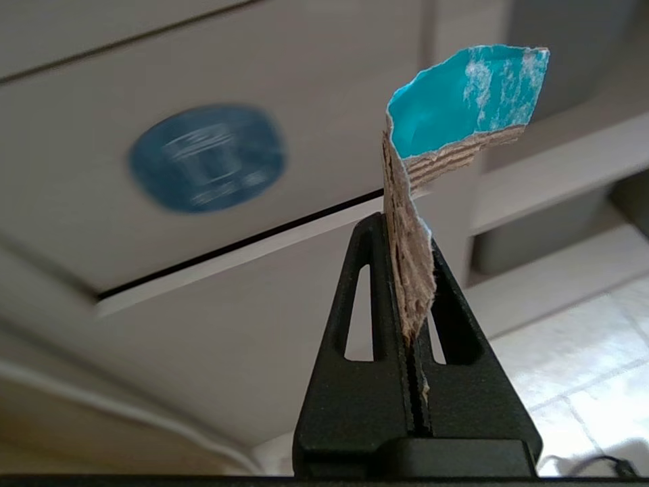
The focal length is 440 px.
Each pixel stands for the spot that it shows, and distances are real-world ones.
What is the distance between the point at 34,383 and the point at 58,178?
173 mm

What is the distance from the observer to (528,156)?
53.9 centimetres

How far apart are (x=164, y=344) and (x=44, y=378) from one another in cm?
11.5

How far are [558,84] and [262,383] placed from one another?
1.776 feet

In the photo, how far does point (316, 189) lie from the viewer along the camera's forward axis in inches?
14.69

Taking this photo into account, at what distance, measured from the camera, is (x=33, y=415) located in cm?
40.9

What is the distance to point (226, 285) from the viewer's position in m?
0.411

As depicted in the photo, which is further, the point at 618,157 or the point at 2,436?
the point at 618,157

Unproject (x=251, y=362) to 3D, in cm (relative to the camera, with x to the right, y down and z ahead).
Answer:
(-9.1, 14.9, 55.2)

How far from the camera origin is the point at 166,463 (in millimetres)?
604

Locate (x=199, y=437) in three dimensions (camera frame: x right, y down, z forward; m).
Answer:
(-0.170, 0.263, 0.603)

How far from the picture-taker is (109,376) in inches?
18.58

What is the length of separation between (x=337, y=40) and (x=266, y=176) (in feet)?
0.383

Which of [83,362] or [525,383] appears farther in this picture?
[525,383]

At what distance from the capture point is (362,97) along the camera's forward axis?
0.308 meters

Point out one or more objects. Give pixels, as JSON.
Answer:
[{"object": "turquoise scrap", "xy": [459, 115]}]

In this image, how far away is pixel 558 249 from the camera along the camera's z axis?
873 millimetres

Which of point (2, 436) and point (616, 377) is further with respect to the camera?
point (616, 377)
